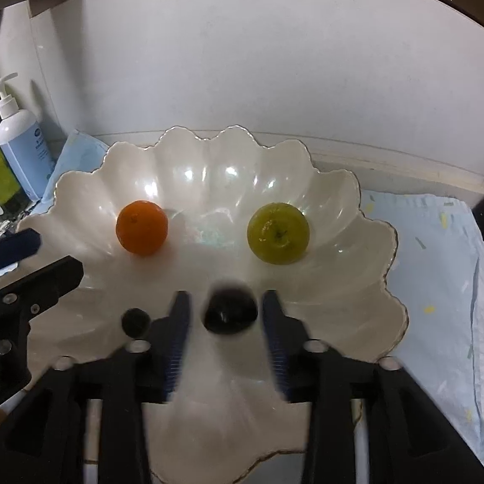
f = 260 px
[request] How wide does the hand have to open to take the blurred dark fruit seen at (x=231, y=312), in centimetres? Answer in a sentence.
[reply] The width of the blurred dark fruit seen at (x=231, y=312) is 2.3cm.
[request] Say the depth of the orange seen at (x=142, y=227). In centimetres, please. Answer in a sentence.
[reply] The range from the camera to the orange seen at (x=142, y=227) is 20.0cm.
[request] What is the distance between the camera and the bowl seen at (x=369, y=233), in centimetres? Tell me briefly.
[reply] The bowl seen at (x=369, y=233) is at a depth of 15.8cm.
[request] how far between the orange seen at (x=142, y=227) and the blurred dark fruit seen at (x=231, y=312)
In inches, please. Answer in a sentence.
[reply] The distance of the orange seen at (x=142, y=227) from the blurred dark fruit seen at (x=231, y=312) is about 4.9in.
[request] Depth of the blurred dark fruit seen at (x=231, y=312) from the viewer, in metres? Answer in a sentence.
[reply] The distance between the lens and the blurred dark fruit seen at (x=231, y=312) is 0.105m.
